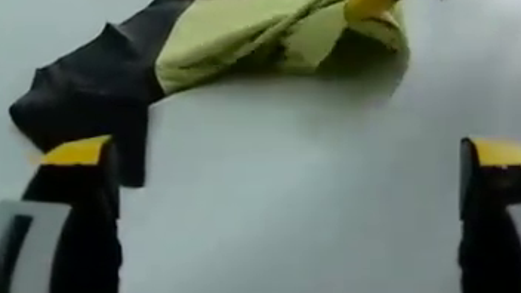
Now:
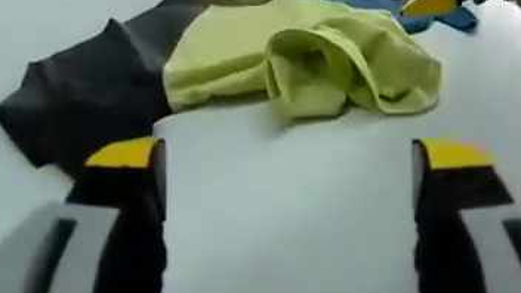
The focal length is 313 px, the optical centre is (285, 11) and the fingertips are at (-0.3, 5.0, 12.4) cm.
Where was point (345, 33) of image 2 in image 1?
[323, 10]
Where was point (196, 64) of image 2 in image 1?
[186, 51]
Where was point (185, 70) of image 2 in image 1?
[177, 57]
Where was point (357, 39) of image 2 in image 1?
[335, 14]
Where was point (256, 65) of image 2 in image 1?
[243, 47]
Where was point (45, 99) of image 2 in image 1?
[53, 97]
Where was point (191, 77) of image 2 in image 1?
[183, 63]
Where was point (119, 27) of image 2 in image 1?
[115, 29]
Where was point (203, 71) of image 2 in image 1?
[194, 57]
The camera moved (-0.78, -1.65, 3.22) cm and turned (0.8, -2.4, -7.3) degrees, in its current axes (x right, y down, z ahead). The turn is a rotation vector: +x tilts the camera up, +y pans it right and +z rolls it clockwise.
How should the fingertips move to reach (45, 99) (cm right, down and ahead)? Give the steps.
In image 1: (53, 97)
Lens distortion: too large to triangulate
Depth by eye: about 19.7 cm
Right of the camera: about -20.1 cm
Down from the camera: about 7.4 cm
From the fingertips = (right, down, depth) - fingertips = (-20.1, 7.4, 19.7) - (-0.3, 5.0, 12.4) = (-19.8, 2.4, 7.3) cm
If I closed now, would that point be between the fingertips? no
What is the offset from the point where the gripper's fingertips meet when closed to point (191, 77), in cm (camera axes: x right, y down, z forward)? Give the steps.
In image 1: (183, 63)
Lens distortion: too large to triangulate
Depth by eye: about 26.0 cm
Right of the camera: about -8.2 cm
Down from the camera: about 5.8 cm
From the fingertips = (right, down, depth) - fingertips = (-8.2, 5.8, 26.0) - (-0.3, 5.0, 12.4) = (-7.9, 0.8, 13.6) cm
If I closed now, would that point be between the fingertips? no
